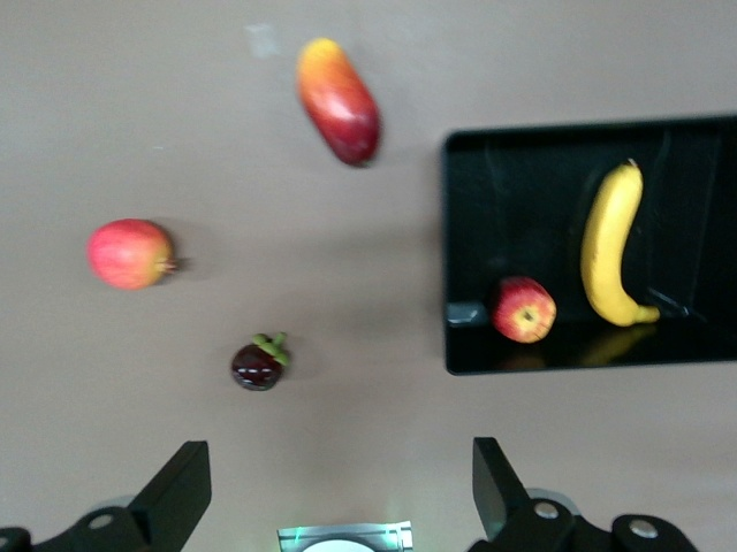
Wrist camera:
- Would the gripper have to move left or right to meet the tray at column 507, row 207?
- right
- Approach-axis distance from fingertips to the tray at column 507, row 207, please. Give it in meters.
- The tray at column 507, row 207 is 0.351m ahead.
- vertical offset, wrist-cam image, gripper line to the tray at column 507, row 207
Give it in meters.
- 0.115m up in the wrist view.
